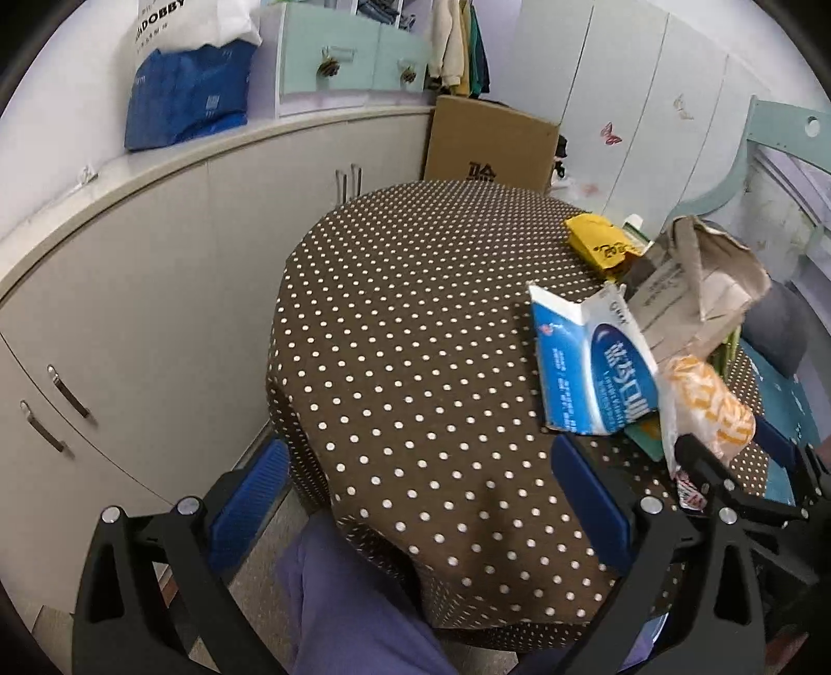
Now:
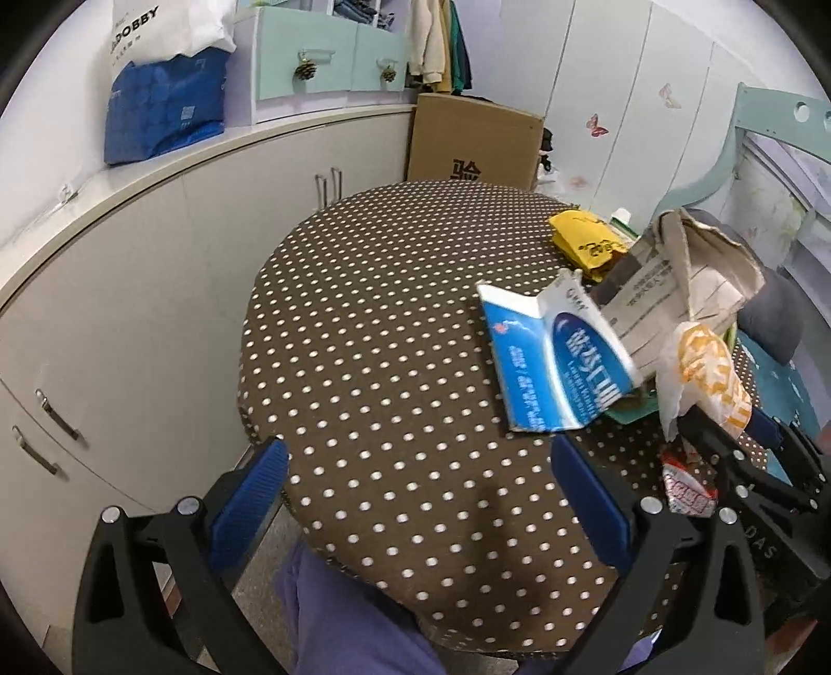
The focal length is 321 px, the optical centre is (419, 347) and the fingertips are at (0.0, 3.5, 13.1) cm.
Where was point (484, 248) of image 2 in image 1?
[505, 246]
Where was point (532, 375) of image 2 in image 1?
[570, 378]
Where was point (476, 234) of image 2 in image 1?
[497, 232]
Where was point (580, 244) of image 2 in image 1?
[595, 245]
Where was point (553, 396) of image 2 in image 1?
[586, 401]
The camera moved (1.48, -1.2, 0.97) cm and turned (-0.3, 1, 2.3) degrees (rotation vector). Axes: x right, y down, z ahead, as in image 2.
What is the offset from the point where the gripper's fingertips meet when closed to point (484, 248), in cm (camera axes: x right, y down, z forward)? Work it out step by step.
In image 1: (505, 246)
Lens distortion: too large to triangulate
Estimated depth ≈ 29.8 cm
Right of the camera ≈ 6.4 cm
Down from the camera ≈ -9.6 cm
Offset = (right, down, depth) − fingertips = (6.4, -9.6, 29.8) − (0.0, 3.5, 13.1) = (6.4, -13.1, 16.7) cm
Would the fingertips close on that exact spot? no
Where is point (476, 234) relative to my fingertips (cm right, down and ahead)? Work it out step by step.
In image 1: (497, 232)
Lens distortion: too large to triangulate
Estimated depth ≈ 31.6 cm
Right of the camera ≈ 6.0 cm
Down from the camera ≈ -11.7 cm
Offset = (right, down, depth) − fingertips = (6.0, -11.7, 31.6) − (0.0, 3.5, 13.1) = (6.0, -15.2, 18.5) cm
Would the fingertips close on that exact spot? no
